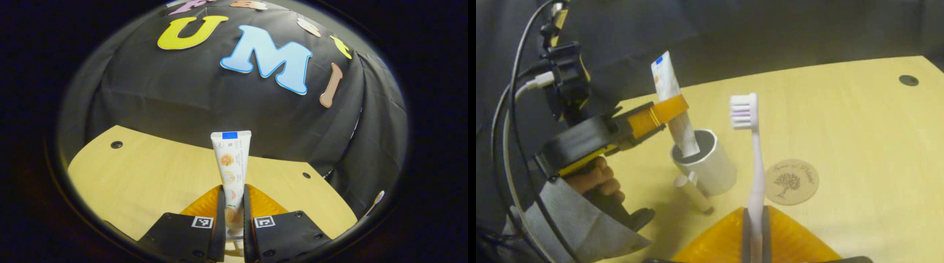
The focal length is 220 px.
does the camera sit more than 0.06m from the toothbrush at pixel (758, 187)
Yes.
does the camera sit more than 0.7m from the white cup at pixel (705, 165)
No.
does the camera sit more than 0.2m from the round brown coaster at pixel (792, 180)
Yes.
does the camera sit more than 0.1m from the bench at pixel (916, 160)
Yes.
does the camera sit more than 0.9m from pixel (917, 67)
No.
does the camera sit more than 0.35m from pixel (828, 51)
Yes.
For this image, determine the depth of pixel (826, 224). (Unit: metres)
0.245m.
